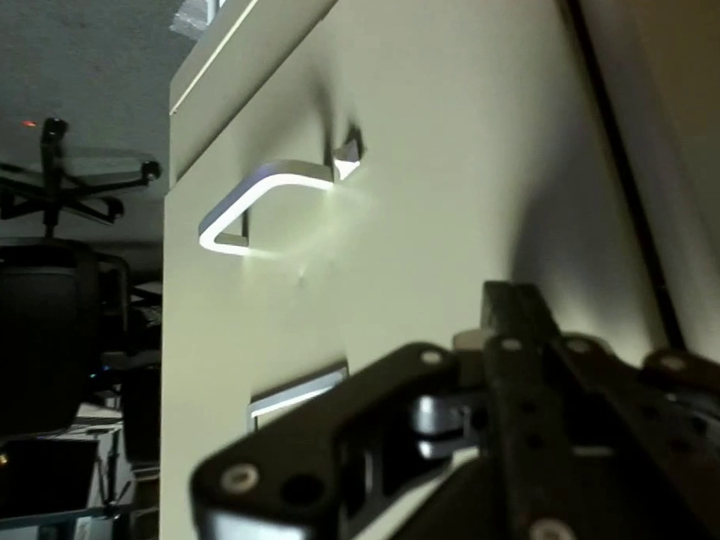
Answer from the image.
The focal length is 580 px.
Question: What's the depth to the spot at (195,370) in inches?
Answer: 15.4 inches

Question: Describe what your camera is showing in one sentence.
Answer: A black robot gripper is in front of a pale cabinet door with a metal handle, seen in a sideways view of a dim room with a black office chair on the left.

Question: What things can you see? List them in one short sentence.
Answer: I can see a pale cabinet with a metal handle and a latch, a black office chair, a grey floor and my black gripper.

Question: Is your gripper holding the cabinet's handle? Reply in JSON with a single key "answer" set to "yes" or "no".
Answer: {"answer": "no"}

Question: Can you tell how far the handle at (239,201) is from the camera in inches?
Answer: 11.5 inches

